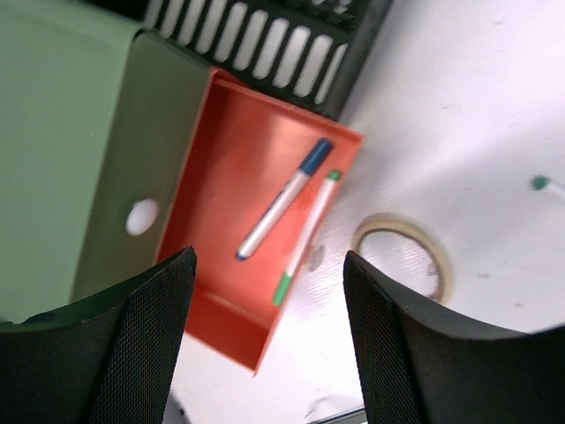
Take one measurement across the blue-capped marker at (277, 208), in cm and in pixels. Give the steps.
Actual size ≈ 12.1 cm
Edges: (239, 259), (328, 141)
Size in the image = √((328 - 239)² + (259 - 141)²) = 148 px
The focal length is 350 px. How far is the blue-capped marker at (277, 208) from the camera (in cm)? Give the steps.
Distance = focal length · actual size / size in the image = 350 · 12.1 / 148 = 28.6 cm
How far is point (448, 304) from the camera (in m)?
0.336
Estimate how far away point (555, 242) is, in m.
0.303
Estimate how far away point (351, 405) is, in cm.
38.0
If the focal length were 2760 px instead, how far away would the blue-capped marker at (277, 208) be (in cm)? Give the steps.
Distance = focal length · actual size / size in the image = 2760 · 12.1 / 148 = 225.6 cm
